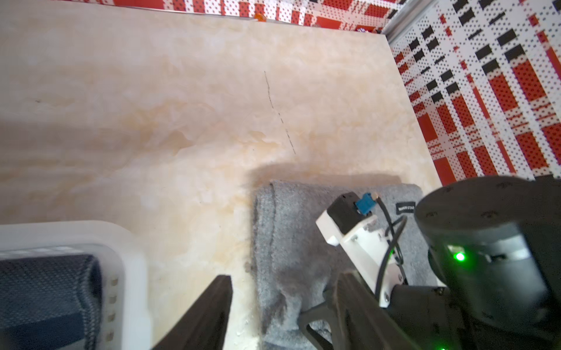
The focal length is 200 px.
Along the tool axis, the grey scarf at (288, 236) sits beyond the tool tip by 13 cm.
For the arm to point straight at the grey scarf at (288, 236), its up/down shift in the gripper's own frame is 10 cm down.
